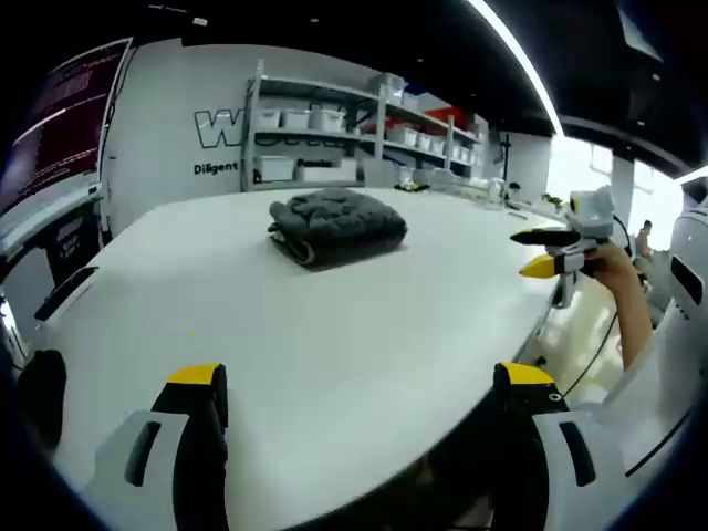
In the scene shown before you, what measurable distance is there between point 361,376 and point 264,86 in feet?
8.85

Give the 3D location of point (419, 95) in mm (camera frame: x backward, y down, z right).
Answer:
(-3484, -3205, 1146)

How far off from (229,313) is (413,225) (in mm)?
442

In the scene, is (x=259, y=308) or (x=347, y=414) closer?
(x=347, y=414)

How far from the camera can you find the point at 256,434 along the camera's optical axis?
0.289 feet

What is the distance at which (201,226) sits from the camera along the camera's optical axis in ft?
1.44

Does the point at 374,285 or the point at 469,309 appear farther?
the point at 374,285

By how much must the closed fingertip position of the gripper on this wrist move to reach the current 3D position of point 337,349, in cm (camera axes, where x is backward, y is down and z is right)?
(-3.3, 0.8, -1.2)

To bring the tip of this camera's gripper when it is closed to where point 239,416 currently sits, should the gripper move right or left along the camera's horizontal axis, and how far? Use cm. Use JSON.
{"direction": "left", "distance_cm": 6.2}

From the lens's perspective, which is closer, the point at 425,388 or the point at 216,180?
the point at 425,388

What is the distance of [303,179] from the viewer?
7.907 ft

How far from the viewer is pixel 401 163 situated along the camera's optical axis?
3623 millimetres

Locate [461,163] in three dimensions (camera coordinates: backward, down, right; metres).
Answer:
(-3.775, -1.900, 1.907)

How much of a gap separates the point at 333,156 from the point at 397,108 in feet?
3.66

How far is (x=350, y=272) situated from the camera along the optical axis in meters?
0.27

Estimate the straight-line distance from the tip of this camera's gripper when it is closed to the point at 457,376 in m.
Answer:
0.07

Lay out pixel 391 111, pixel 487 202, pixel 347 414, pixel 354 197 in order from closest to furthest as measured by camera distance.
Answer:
pixel 347 414, pixel 354 197, pixel 487 202, pixel 391 111

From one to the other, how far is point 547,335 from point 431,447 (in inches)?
71.52

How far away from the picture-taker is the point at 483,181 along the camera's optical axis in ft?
3.59

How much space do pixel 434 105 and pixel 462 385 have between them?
5155 mm

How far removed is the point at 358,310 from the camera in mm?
203

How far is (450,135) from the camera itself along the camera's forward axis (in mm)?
3248

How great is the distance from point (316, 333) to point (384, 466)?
11.0 centimetres

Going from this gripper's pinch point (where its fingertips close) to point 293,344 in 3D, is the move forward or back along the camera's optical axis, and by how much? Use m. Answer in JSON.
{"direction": "forward", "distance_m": 0.032}

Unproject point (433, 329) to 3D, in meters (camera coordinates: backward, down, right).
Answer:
(-0.183, 0.053, 0.061)

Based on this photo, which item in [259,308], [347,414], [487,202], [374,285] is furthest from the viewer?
[487,202]

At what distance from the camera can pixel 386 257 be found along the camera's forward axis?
328 millimetres
